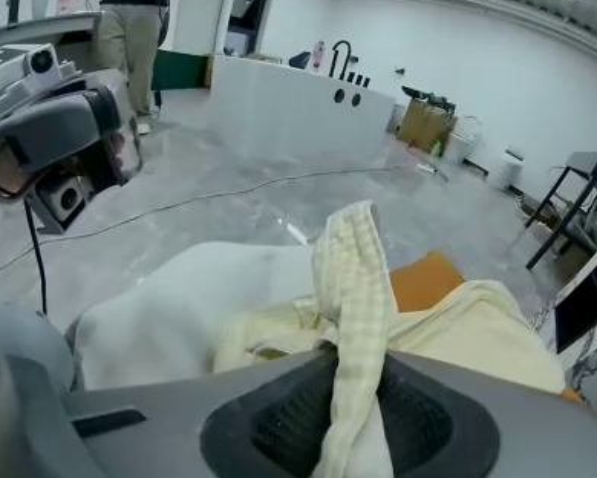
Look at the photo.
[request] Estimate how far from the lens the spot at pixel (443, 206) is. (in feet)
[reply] 4.8
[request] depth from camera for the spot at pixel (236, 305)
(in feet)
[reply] 1.2
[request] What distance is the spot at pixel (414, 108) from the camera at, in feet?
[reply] 9.1
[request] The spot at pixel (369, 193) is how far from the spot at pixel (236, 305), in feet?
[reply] 3.9
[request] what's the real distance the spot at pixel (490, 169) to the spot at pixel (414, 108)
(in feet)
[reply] 4.8
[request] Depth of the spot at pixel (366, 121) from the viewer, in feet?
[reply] 6.1
